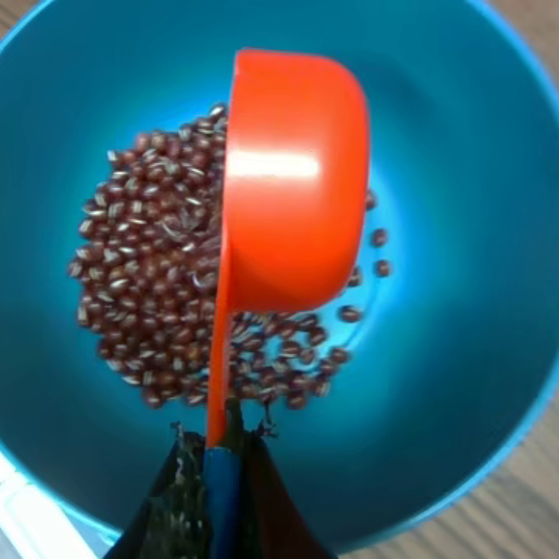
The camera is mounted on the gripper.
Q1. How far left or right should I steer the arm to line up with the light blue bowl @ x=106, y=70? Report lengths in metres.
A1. For the light blue bowl @ x=106, y=70: 0.044 metres to the left.

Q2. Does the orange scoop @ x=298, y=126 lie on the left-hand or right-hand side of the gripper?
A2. Right, I think.

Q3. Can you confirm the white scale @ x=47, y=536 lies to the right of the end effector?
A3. No.

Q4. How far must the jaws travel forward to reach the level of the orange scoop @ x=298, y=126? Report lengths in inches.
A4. The orange scoop @ x=298, y=126 is 1.2 inches ahead.

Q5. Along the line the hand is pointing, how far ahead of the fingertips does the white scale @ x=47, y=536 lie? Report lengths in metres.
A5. Roughly 0.064 metres ahead of the tips.

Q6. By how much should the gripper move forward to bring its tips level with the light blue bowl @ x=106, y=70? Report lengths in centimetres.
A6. Around 11.0 centimetres to go.

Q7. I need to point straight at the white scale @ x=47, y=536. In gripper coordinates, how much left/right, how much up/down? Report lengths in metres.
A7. To center the white scale @ x=47, y=536 on the tool axis, the gripper moves 0.074 metres to the left and 0.103 metres down.

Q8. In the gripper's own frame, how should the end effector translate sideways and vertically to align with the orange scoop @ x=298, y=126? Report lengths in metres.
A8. Aligning the claw with the orange scoop @ x=298, y=126 in the end effector's frame takes 0.012 metres to the right and 0.057 metres up.

